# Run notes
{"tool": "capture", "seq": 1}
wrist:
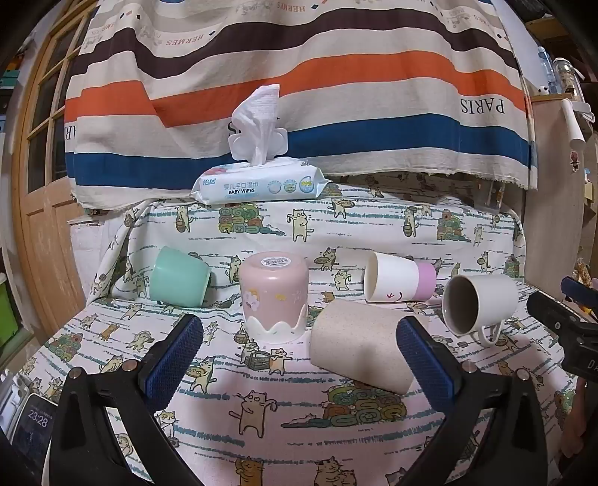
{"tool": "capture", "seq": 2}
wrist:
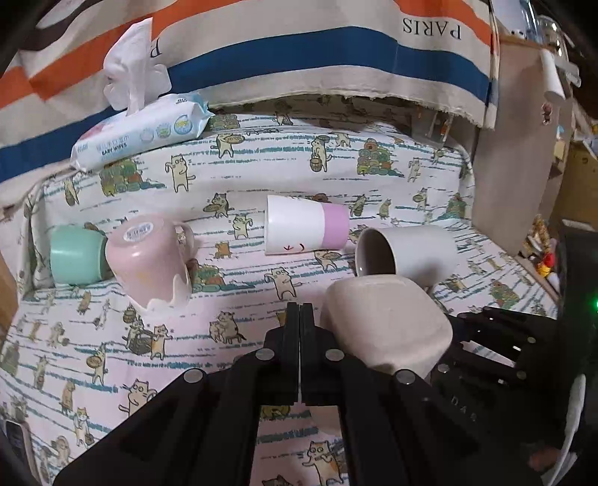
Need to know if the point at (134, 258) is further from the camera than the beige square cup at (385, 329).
yes
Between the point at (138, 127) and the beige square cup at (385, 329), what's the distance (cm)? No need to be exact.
roughly 32 cm
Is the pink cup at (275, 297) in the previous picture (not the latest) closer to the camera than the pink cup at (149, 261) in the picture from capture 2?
no
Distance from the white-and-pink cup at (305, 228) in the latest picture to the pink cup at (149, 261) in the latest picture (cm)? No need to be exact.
roughly 18 cm
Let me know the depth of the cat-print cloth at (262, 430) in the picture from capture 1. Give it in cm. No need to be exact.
roughly 14 cm
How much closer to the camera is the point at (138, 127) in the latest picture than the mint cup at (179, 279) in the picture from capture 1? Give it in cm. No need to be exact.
10 cm
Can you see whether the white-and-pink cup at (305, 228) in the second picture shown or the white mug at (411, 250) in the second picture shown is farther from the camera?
the white-and-pink cup
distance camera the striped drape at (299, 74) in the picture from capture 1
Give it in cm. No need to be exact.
roughly 34 cm
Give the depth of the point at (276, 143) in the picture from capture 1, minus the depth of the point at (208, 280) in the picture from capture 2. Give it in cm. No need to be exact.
11 cm
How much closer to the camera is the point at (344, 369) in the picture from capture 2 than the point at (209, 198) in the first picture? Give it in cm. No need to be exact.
26 cm
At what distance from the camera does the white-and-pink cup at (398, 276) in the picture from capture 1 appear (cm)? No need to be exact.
roughly 31 cm
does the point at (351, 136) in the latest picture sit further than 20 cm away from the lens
yes
